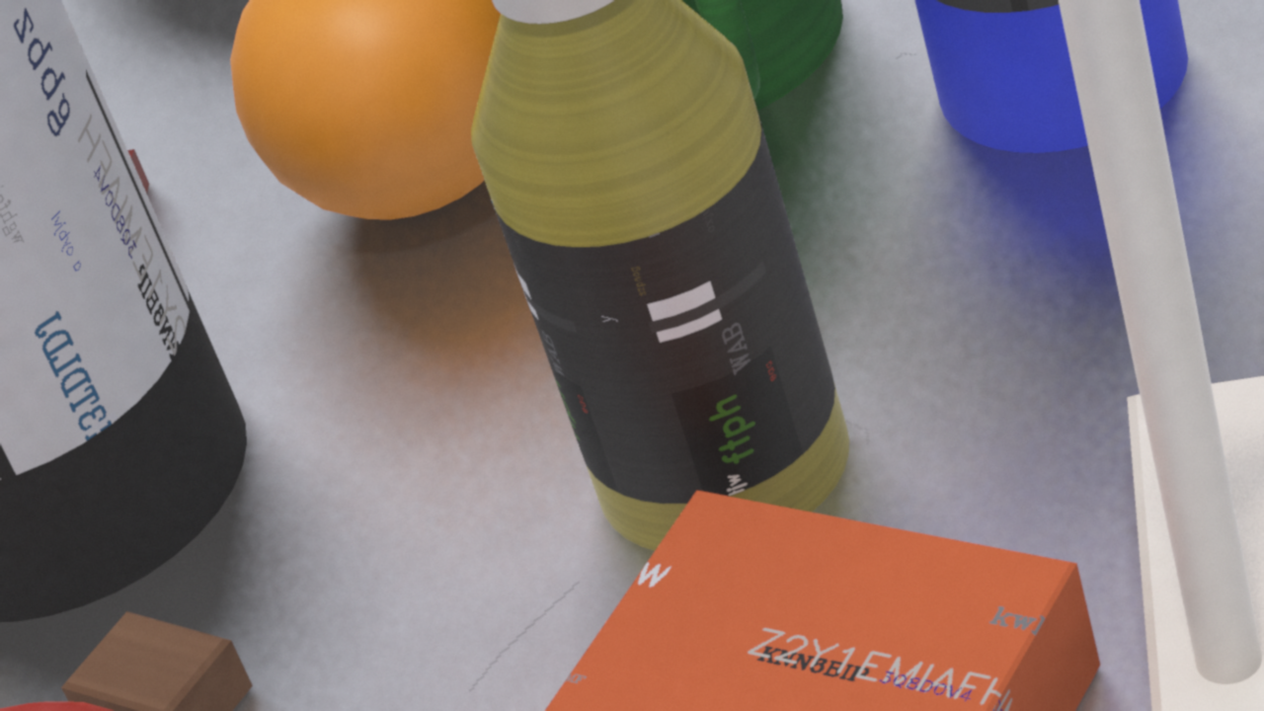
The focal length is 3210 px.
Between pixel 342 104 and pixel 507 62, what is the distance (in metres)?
0.141

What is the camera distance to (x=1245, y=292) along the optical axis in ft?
2.262

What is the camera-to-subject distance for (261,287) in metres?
0.784

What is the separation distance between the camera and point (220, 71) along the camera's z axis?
0.866 meters

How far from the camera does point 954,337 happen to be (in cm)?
70.3

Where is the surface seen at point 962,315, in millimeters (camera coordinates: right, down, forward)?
(73, -9, 708)

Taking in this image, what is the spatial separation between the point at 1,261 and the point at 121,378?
1.74 inches

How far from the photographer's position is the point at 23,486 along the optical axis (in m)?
0.686

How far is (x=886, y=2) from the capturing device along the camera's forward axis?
81.0cm

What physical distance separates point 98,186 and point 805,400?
155mm

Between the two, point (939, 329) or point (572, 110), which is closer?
point (572, 110)

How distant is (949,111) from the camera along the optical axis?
2.489ft

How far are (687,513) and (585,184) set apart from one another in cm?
7.2

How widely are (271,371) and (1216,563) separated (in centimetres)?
26.8

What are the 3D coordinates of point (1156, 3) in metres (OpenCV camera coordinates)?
(0.120, -0.081, 0.733)

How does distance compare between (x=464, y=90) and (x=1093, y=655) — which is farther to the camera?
(x=464, y=90)

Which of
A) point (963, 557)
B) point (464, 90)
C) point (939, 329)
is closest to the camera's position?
point (963, 557)

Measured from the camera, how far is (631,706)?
1.965 feet

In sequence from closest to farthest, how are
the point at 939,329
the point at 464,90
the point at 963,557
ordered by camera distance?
1. the point at 963,557
2. the point at 939,329
3. the point at 464,90

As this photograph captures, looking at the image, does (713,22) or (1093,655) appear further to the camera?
(713,22)

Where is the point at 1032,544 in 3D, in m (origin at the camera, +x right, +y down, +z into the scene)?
(0.081, 0.038, 0.647)

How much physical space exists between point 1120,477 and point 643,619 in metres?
0.108

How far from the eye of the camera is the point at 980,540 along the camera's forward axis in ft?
2.138
